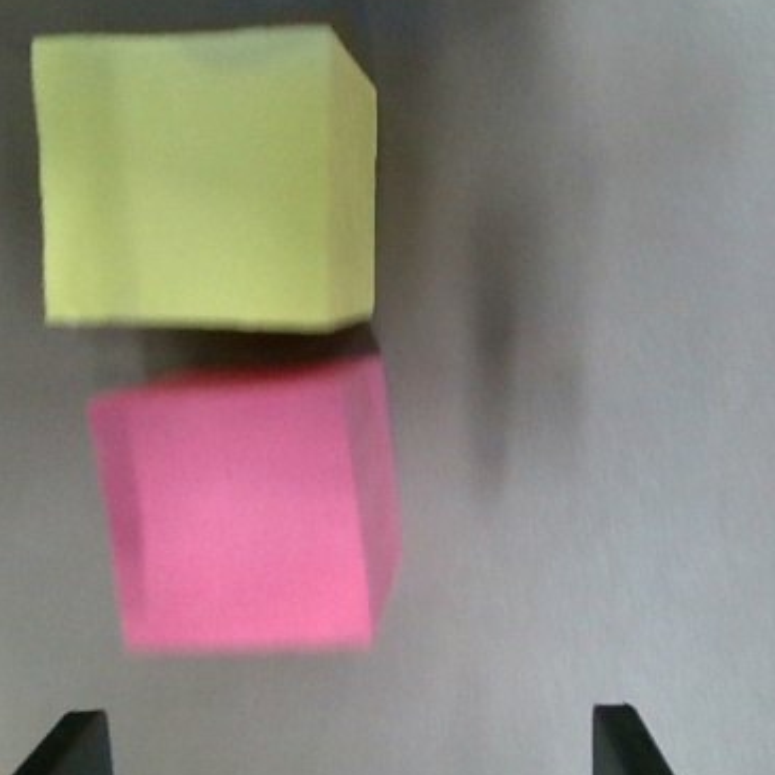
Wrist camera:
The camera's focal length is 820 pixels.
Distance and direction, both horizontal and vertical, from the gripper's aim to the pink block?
left by 25 mm, up by 41 mm
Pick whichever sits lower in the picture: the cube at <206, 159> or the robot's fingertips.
the robot's fingertips
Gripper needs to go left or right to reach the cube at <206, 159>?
left
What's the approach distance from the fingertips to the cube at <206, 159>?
17 mm
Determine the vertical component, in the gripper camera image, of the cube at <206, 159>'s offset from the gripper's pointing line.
up by 112 mm
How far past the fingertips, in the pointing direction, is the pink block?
26 mm
